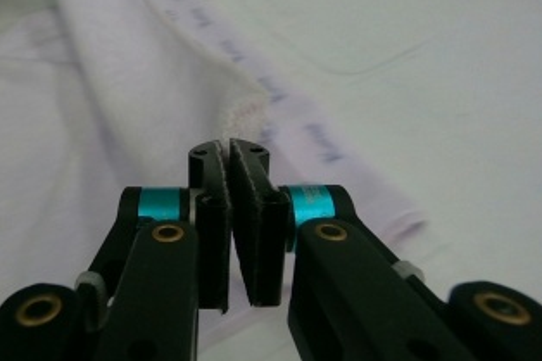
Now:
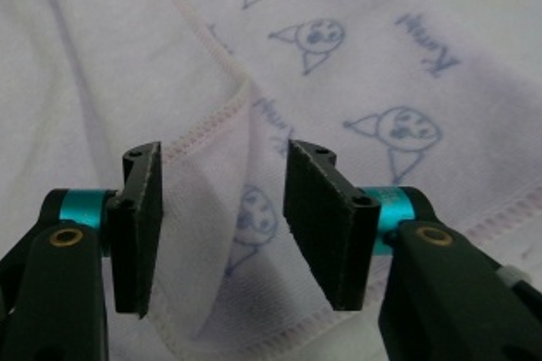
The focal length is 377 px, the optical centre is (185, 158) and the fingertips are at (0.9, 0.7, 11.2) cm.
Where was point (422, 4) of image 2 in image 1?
[323, 117]
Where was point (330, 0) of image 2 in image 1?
[267, 106]
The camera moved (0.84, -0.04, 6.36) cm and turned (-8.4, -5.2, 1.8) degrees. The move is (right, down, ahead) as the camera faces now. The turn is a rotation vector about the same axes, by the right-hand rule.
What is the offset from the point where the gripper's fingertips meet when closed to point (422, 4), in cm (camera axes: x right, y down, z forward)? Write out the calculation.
In image 1: (323, 117)
Lens distortion: small
Without the rotation = (323, 117) rotated by (8.4, 5.2, -1.8) degrees = (366, 52)
Disparity in x = 366 - 422 = -56 px
Pixels from centre = 366 - 185 = 181 px
Depth = (focal length * move right - pixels from centre * move ahead) / disparity = (377 * 0.84 - 181 * 6.36) / (-56) = (316.68 - 1151.16) / (-56) = -834.48 / (-56) = 14.9 cm
Right of the camera ~ 9.5 cm
Down from the camera ~ -6.2 cm
Offset = (right, down, depth) - fingertips = (9.5, -6.2, 14.9) - (0.9, 0.7, 11.2) = (8.6, -6.9, 3.7) cm
If I closed now, would that point be between the fingertips? no
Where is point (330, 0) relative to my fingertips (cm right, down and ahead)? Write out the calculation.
In image 1: (267, 106)
Lens distortion: small
Without the rotation = (267, 106) rotated by (8.4, 5.2, -1.8) degrees = (304, 43)
Disparity in y = 43 - 0 = 43 px
Pixels from centre = 43 - 158 = -115 px
Depth = (focal length * move down - pixels from centre * move ahead) / disparity = (377 * (-0.04) - (-115) * 6.36) / 43 = (-15.08 - (-731.4)) / 43 = 716.32 / 43 = 16.7 cm
Right of the camera = (x - centre x) * depth / focal length = (330 - 185) * 16.7 / 377 = 6.4 cm
Down from the camera = (y - centre y) * depth / focal length = (0 - 158) * 16.7 / 377 = -7.0 cm
Offset = (right, down, depth) - fingertips = (6.4, -7.0, 16.7) - (0.9, 0.7, 11.2) = (5.5, -7.7, 5.5) cm
If I closed now, would that point be between the fingertips? no
